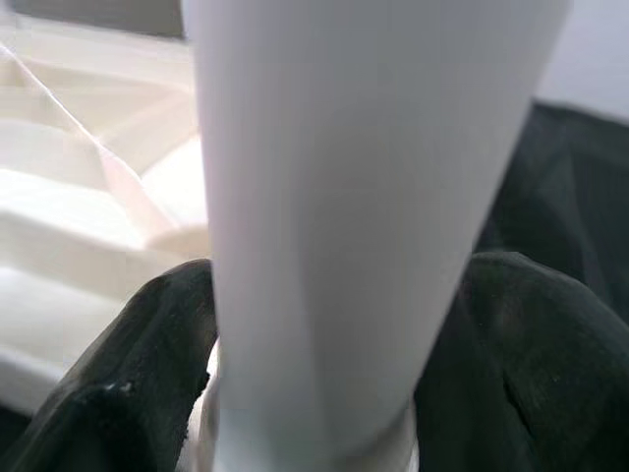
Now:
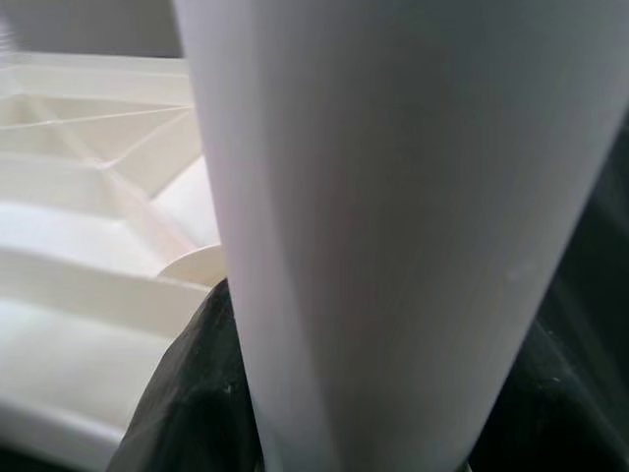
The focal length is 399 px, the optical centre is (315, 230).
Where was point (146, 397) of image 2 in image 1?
on the gripper
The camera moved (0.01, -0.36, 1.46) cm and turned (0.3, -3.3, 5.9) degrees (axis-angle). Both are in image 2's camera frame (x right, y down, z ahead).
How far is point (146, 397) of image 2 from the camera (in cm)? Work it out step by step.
Match in image 1: it moves with the camera, so can't triangulate
Estimated depth ≈ 6.0 cm
